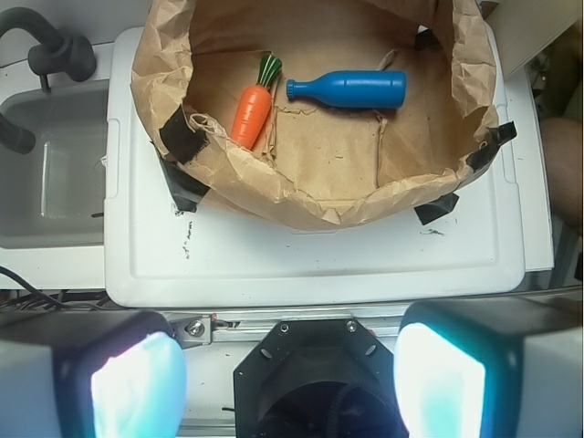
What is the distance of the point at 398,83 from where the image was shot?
10.44 inches

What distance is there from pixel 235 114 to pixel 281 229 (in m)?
0.116

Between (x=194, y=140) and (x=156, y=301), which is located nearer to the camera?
(x=194, y=140)

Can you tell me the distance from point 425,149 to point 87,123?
348 millimetres

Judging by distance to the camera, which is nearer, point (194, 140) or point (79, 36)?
point (194, 140)

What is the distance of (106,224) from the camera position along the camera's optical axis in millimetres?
287

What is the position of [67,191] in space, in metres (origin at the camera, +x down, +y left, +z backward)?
(-0.033, 0.217, -0.299)

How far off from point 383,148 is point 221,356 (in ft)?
0.832

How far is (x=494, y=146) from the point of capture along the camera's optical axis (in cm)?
18.1

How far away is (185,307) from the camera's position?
0.925 ft

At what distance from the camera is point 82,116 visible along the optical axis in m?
0.304

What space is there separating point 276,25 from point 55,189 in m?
0.283

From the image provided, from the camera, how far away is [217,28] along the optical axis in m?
0.289

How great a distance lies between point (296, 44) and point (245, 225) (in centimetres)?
19.4

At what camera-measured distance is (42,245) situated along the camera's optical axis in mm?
292

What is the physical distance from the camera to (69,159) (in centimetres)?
30.2

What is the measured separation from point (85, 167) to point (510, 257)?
437 millimetres

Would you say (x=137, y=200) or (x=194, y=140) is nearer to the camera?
(x=194, y=140)

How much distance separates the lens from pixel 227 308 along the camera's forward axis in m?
0.283

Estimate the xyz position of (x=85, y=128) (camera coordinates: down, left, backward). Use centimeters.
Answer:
(-10.0, 20.1, -30.4)

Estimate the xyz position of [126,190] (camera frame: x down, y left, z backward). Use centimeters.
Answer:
(-3.2, 14.7, -29.0)
